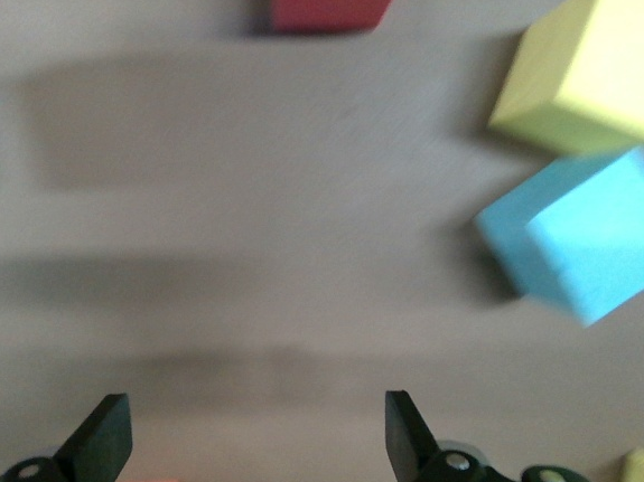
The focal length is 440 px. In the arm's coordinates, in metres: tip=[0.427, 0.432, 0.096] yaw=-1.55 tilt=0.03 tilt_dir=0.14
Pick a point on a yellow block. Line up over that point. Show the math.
Yellow block: at (572, 94)
Where the gripper would land: (269, 324)
Gap right in the image ≈ 0.141 m
Gap up in the image ≈ 0.121 m
Image right, in the arm's axes = (cos(yaw), sin(yaw)) = (cos(-1.55), sin(-1.55)) = (0.021, -1.000)
Image up, in the arm's axes = (-sin(yaw), cos(yaw)) = (1.000, 0.021)
Move = gap right × image right + gap up × image up = 0.141 × (0.021, -1.000) + 0.121 × (1.000, 0.021) = (0.124, -0.138) m
Target = tip + move = (0.427, 0.432) + (0.124, -0.138) = (0.551, 0.294) m
Length of the move = √(0.124² + (-0.138)²) = 0.186 m
Lined up before the move (within 0.02 m)? 0.186 ≥ 0.02, so no
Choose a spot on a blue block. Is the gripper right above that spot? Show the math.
Blue block: at (566, 233)
Where the gripper would land: (269, 324)
Gap right in the image ≈ 0.143 m
Gap up in the image ≈ 0.058 m
Image right, in the arm's axes = (cos(yaw), sin(yaw)) = (cos(-1.55), sin(-1.55)) = (0.021, -1.000)
Image up, in the arm's axes = (-sin(yaw), cos(yaw)) = (1.000, 0.021)
Move = gap right × image right + gap up × image up = 0.143 × (0.021, -1.000) + 0.058 × (1.000, 0.021) = (0.061, -0.142) m
Target = tip + move = (0.427, 0.432) + (0.061, -0.142) = (0.488, 0.290) m
Length of the move = √(0.061² + (-0.142)²) = 0.155 m
Lined up (within 0.02 m)? 0.155 ≥ 0.02, so no
